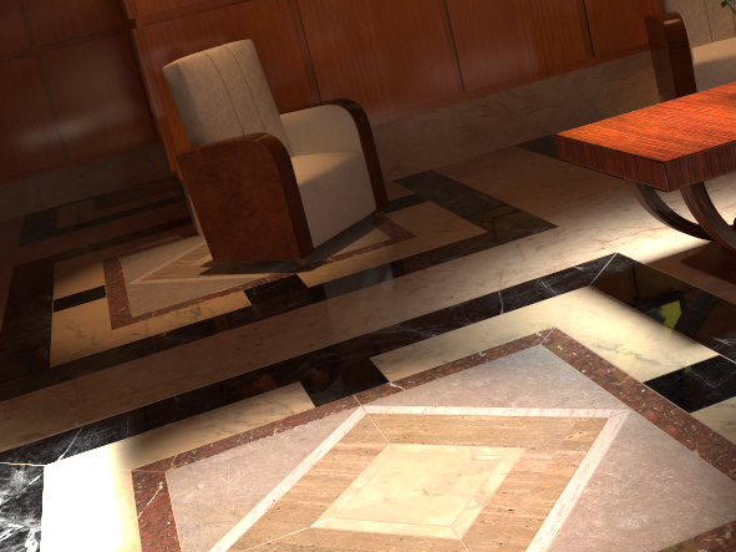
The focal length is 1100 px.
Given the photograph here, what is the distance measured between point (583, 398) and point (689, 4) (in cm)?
340

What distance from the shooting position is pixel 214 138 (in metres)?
4.97

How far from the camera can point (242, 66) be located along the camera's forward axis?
515 centimetres

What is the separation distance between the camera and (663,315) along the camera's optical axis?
132 inches

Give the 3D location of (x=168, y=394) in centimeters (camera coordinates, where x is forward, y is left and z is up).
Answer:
(374, 66, -39)

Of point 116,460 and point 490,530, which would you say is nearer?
point 490,530

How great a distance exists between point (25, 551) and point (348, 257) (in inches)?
85.9

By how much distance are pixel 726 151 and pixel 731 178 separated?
164 centimetres

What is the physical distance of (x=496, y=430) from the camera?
114 inches

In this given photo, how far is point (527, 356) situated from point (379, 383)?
457mm

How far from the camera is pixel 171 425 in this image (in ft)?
11.4

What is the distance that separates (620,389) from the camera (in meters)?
2.96

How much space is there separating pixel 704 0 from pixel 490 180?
1.50 m

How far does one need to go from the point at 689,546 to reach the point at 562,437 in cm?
59

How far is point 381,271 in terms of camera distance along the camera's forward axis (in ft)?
14.7

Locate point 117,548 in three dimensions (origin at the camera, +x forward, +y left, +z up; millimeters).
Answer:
(2806, 614, -667)

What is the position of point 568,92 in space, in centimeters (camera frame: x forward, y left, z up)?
(619, -114, 104)

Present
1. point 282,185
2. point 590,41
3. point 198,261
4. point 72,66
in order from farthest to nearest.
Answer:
point 72,66, point 590,41, point 198,261, point 282,185

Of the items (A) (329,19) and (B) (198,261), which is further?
(A) (329,19)

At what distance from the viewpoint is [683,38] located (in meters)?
5.30

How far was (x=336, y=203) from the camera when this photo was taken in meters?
4.96

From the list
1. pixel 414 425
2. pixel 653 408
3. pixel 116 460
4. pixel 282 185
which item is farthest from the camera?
pixel 282 185

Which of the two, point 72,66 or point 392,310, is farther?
point 72,66
